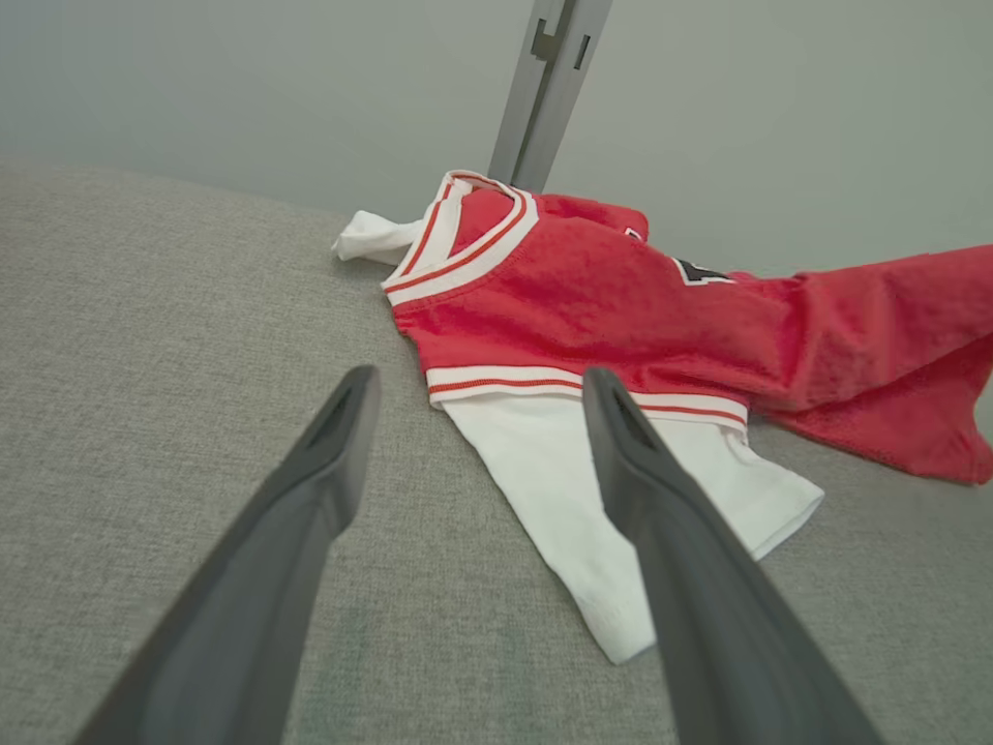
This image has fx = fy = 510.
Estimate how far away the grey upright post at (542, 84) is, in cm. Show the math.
Real span ≈ 8.1 cm
Edges: (513, 74), (577, 98)
Span in pixels = sqrt((577 - 513)^2 + (98 - 74)^2) = 68 px
Distance from the camera = focal length * real span / span in pixels = 510 * 8.1 / 68 = 60.8 cm
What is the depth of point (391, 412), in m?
0.214
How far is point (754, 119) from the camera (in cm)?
62.1
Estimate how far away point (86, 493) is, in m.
0.157
